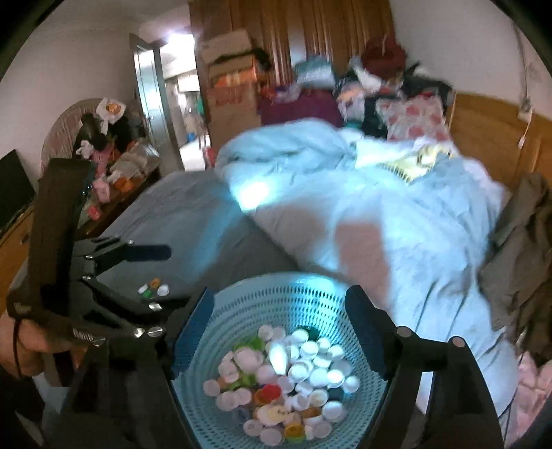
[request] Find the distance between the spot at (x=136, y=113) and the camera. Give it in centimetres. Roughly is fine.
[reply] 166 centimetres
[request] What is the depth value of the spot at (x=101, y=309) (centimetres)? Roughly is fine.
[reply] 8 centimetres
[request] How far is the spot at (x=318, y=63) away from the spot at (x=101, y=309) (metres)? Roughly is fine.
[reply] 1.79 metres
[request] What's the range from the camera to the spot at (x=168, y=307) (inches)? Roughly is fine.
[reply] 4 inches
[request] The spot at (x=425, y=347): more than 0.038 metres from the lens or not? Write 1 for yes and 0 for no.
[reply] 1
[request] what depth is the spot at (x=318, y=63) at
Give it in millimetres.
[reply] 1206 millimetres
